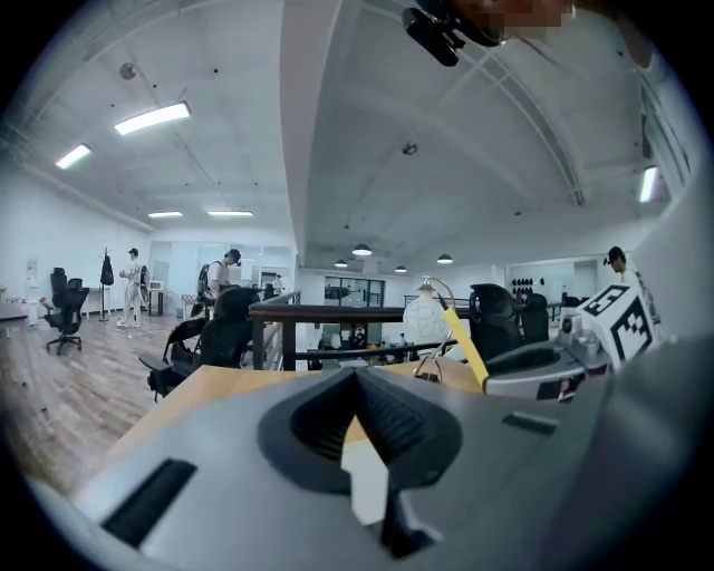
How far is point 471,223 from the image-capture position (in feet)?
14.08

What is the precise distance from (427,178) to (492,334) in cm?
335.1

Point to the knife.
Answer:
[463,346]

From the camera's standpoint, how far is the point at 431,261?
6.47 meters

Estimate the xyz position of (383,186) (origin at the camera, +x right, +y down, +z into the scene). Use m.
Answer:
(0.593, -2.094, 3.276)

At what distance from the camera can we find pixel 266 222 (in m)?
4.66

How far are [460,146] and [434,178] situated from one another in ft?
2.96

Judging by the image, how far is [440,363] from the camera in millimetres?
760

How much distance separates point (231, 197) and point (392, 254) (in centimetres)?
598.2

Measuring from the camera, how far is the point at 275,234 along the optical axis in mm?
4762

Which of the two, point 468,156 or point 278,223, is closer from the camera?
point 468,156

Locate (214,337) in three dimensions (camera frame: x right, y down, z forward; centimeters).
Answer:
(-64.6, 24.4, 62.1)

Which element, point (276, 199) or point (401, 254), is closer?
point (276, 199)

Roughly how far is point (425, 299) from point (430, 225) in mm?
5063

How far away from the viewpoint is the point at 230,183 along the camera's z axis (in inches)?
126.97

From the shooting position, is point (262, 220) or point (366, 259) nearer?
point (262, 220)

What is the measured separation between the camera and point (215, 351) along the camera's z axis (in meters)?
0.65

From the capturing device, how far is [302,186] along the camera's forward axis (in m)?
1.61
